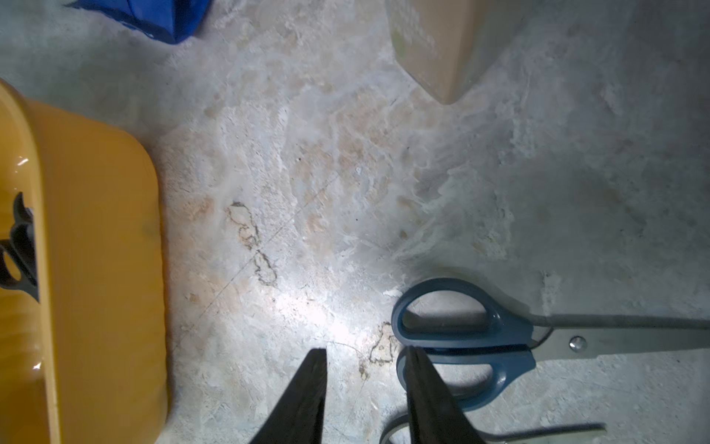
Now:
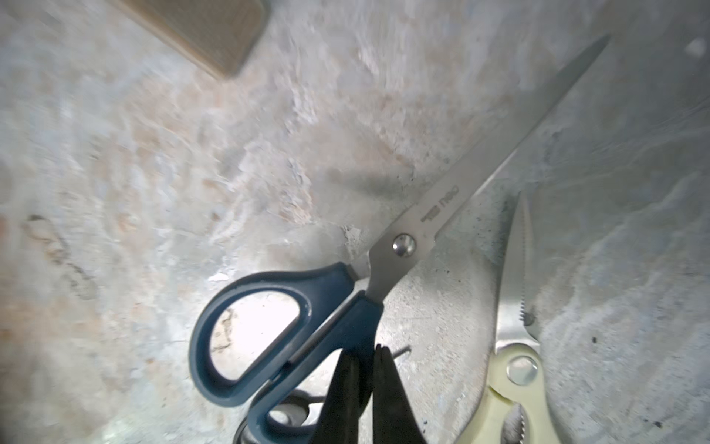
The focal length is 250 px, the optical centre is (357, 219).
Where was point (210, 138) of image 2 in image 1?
[413, 157]
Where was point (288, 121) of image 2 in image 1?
[501, 152]
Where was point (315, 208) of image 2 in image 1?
[514, 246]
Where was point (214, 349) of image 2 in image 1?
[375, 360]
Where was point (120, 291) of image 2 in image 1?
[297, 285]
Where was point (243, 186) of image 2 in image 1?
[438, 209]
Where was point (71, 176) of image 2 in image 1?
[277, 174]
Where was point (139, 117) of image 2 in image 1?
[349, 129]
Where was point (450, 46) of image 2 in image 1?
out of view
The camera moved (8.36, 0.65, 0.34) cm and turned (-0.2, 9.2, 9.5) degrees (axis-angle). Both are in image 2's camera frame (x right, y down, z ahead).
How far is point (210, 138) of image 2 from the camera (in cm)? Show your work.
Same point in image 1: (413, 157)
Lens distortion: small
Without the rotation = (413, 157) rotated by (0.2, -9.2, -9.5) degrees = (361, 152)
Disparity in x = 361 − 210 = 151 px
Pixels from centre = 361 − 357 = 4 px
Depth = (focal length × move right − pixels from centre × move ahead) ÷ disparity = (250 × 8.36 − 4 × 0.34) ÷ 151 = (2090 − 1.36) ÷ 151 = 2088.64 ÷ 151 = 13.8 cm
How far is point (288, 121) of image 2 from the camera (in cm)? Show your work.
Same point in image 1: (501, 152)
Lens distortion: small
Without the rotation = (501, 152) rotated by (0.2, -9.2, -9.5) degrees = (440, 138)
Disparity in x = 440 − 288 = 152 px
Pixels from centre = 440 − 357 = 83 px
Depth = (focal length × move right − pixels from centre × move ahead) ÷ disparity = (250 × 8.36 − 83 × 0.34) ÷ 152 = (2090 − 28.22) ÷ 152 = 2061.78 ÷ 152 = 13.6 cm
